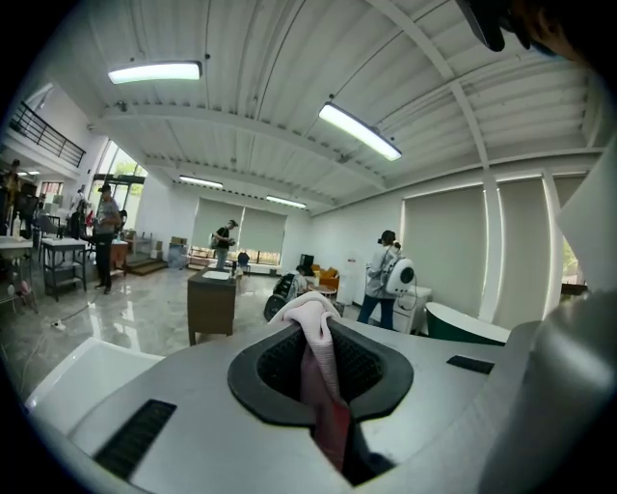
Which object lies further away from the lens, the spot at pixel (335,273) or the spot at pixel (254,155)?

spot at pixel (335,273)

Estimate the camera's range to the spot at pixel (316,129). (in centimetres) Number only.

177

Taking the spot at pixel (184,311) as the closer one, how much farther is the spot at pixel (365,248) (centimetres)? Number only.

180

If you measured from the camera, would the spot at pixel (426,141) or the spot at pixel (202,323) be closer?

spot at pixel (202,323)

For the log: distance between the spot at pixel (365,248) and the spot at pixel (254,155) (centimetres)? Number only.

324

